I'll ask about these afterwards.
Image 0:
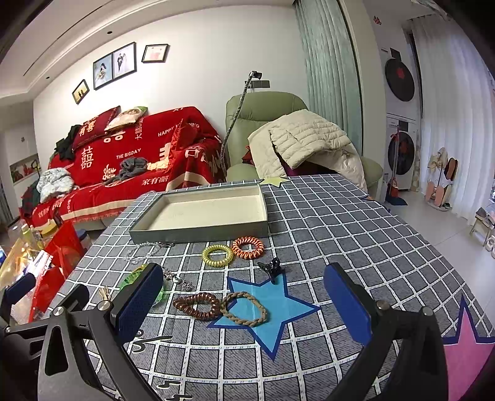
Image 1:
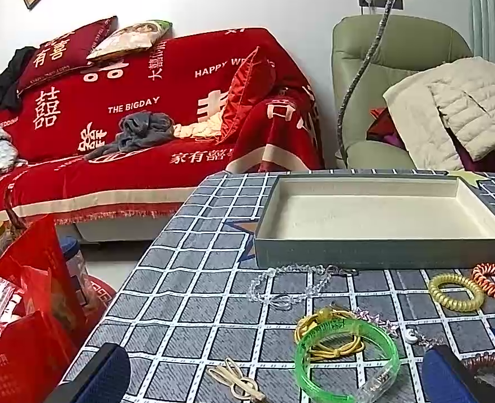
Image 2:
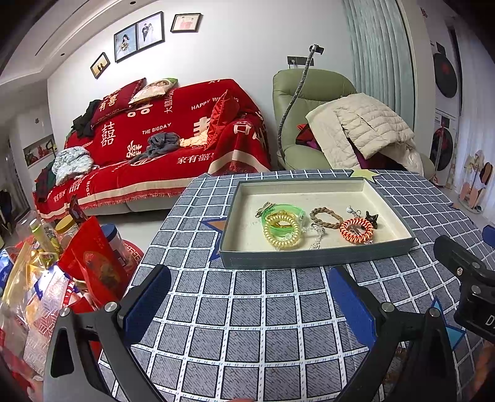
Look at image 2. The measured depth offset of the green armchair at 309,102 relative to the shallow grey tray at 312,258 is 93.1 cm.
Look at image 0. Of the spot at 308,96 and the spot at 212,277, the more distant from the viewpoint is the spot at 308,96.
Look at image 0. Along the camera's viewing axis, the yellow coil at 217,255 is 32.4 cm out.
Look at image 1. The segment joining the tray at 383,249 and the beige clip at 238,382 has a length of 19.4 cm.
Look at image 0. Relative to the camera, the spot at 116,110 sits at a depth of 164.3 cm.
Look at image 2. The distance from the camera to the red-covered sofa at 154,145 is 125.1 cm.
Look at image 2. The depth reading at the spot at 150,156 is 119.8 cm.
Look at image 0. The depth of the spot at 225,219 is 43.1 cm.
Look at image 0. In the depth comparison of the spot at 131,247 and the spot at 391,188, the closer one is the spot at 131,247.
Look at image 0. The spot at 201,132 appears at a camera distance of 164.9 cm.
